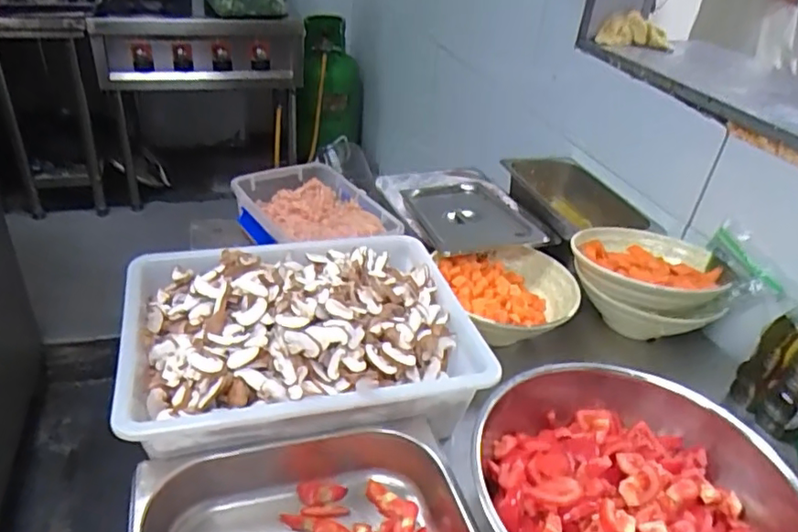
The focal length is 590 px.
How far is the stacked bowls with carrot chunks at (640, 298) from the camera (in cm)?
94.8
